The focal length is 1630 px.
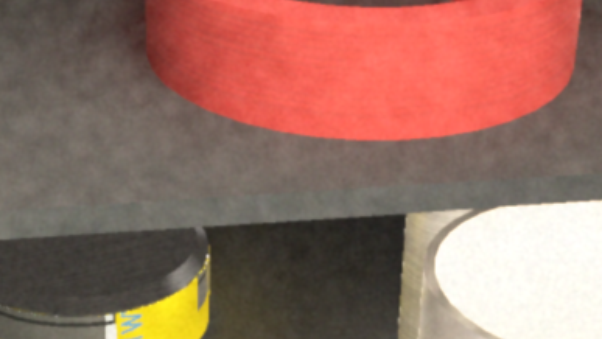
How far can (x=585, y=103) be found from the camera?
0.336 metres

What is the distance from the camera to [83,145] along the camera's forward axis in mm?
313

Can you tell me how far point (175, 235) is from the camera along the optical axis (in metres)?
0.543

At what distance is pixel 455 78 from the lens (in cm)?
31.6

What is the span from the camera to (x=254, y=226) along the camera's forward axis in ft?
2.044

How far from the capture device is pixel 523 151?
1.035 ft

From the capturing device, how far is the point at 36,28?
1.197 feet
